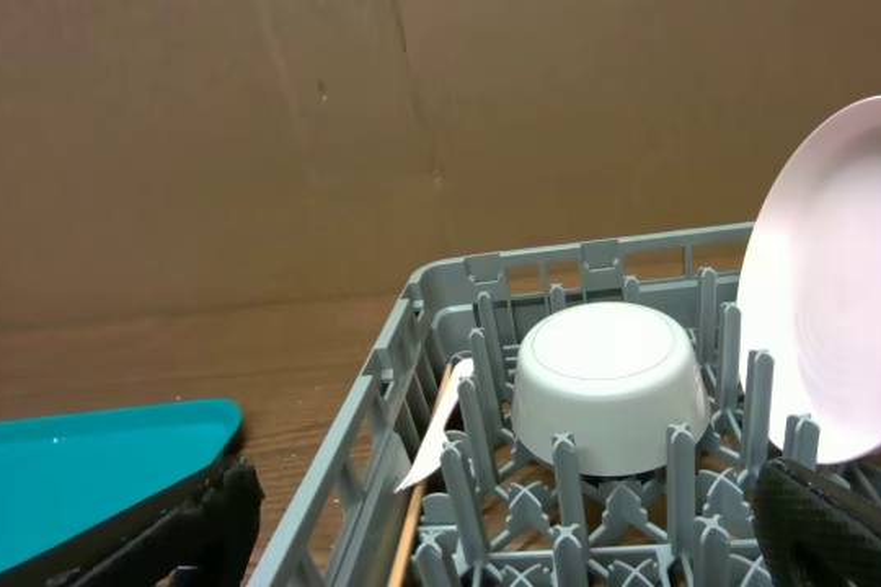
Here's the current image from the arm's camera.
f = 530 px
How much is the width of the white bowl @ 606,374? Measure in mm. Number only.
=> 102
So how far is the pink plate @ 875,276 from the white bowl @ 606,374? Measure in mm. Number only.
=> 142
